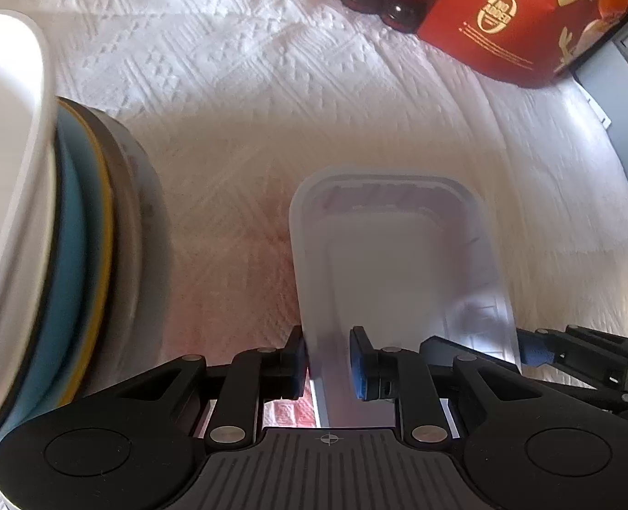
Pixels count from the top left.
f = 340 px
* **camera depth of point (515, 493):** 4 centimeters
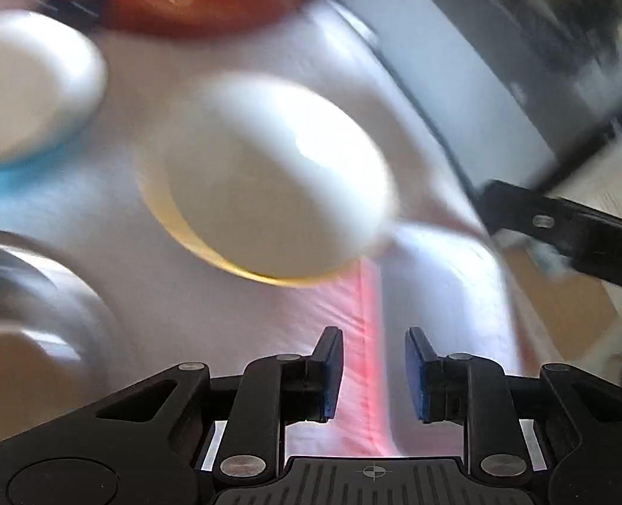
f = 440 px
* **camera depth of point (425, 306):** 33 centimeters
